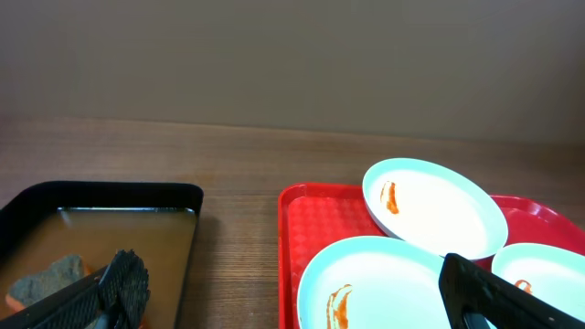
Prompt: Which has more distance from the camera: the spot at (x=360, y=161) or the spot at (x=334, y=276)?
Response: The spot at (x=360, y=161).

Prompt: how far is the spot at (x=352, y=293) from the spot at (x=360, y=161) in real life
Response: Approximately 28.4 cm.

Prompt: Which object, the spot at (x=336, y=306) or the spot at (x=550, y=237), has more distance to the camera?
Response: The spot at (x=550, y=237).

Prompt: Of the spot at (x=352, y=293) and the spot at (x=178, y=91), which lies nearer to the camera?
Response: The spot at (x=352, y=293).

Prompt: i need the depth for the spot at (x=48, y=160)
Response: Approximately 42.9 cm.

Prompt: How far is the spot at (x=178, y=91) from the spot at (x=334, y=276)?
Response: Approximately 44.1 cm.

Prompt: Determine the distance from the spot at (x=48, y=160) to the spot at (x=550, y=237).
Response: Approximately 71.2 cm.

